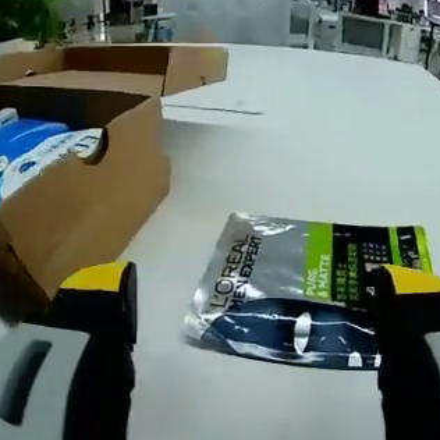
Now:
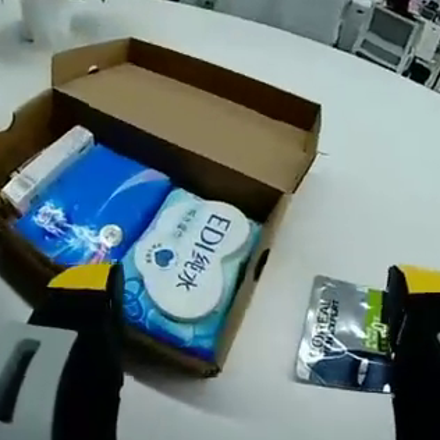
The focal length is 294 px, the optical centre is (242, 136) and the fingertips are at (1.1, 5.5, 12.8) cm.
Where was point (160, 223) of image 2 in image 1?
[39, 147]
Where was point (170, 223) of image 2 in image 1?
[46, 145]
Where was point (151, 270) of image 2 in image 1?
[11, 176]
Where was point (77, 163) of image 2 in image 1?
out of view
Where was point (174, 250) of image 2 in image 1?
[38, 160]
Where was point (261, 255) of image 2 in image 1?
[102, 141]
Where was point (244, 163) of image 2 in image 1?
[123, 89]
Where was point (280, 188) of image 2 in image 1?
[147, 94]
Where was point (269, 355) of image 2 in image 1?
[163, 315]
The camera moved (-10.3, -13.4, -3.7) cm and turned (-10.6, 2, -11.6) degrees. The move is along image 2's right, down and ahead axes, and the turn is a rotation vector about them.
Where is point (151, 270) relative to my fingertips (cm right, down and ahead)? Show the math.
Same point in image 1: (11, 176)
Lens distortion: too large to triangulate
Depth: about 19.3 cm
Right of the camera: about -6.8 cm
Down from the camera: about 9.9 cm
Offset = (right, down, depth) - fingertips = (-6.8, 9.9, 19.3) - (1.1, 5.5, 12.8) = (-7.9, 4.4, 6.5) cm
Between the fingers? no
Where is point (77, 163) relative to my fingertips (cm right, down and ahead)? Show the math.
Same point in image 1: out of view, so can't triangulate
Depth: about 26.2 cm
Right of the camera: about -16.7 cm
Down from the camera: about 2.8 cm
Offset = (right, down, depth) - fingertips = (-16.7, 2.8, 26.2) - (1.1, 5.5, 12.8) = (-17.8, -2.7, 13.4) cm
Between the fingers? no
